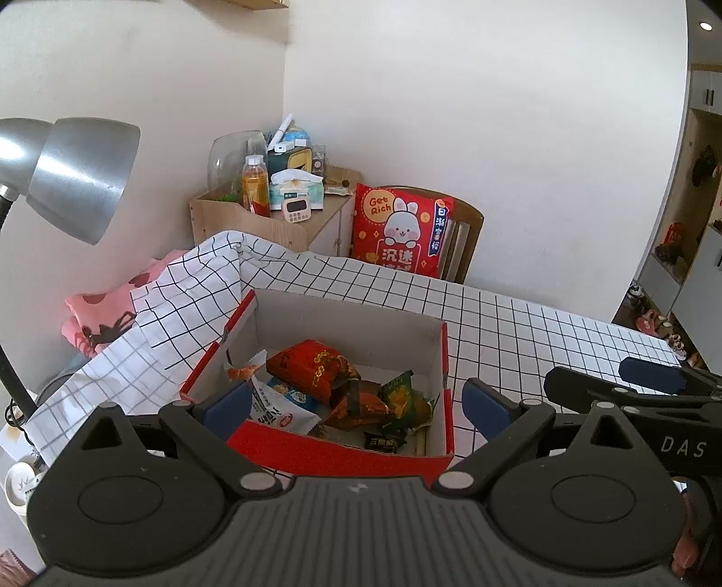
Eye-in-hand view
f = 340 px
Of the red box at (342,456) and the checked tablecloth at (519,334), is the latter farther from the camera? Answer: Yes.
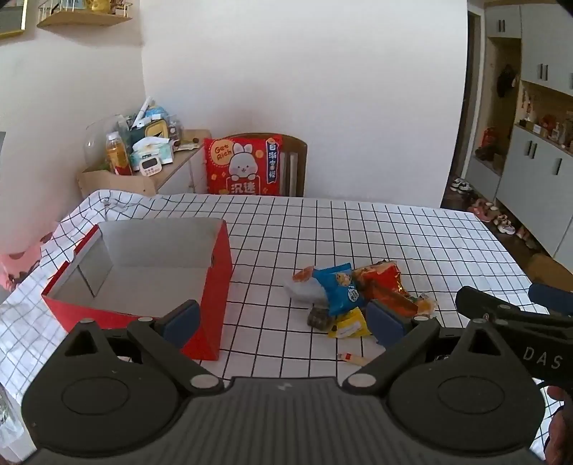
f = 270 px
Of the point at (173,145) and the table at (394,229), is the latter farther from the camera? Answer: No.
